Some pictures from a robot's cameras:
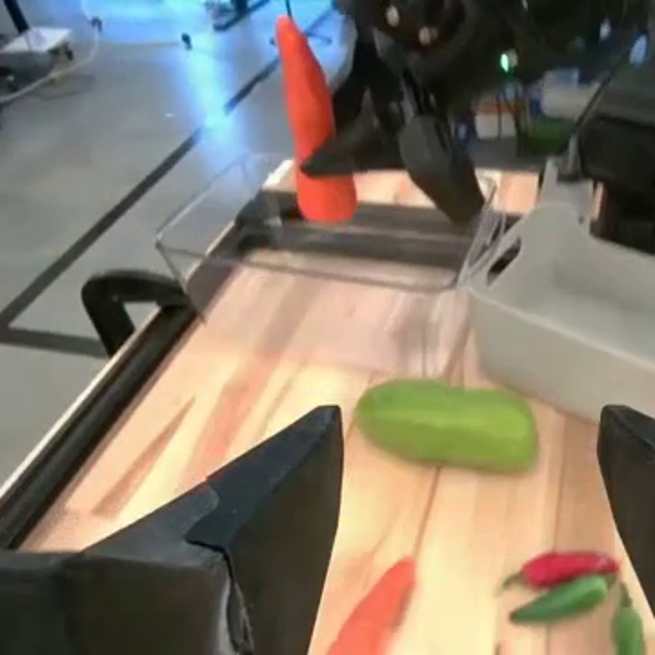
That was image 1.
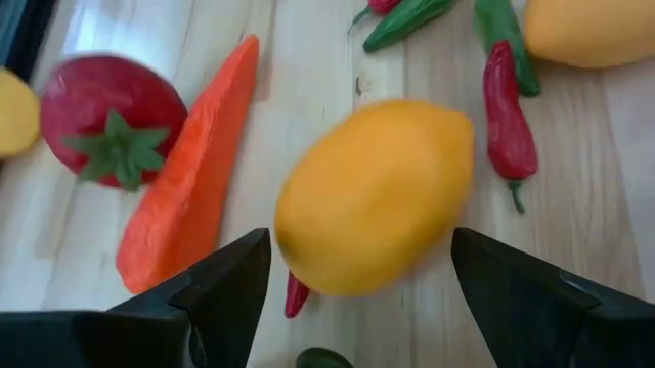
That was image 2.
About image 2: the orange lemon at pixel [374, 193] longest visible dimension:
80 mm
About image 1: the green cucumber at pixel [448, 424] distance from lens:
372 mm
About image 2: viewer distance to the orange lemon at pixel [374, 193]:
103 mm
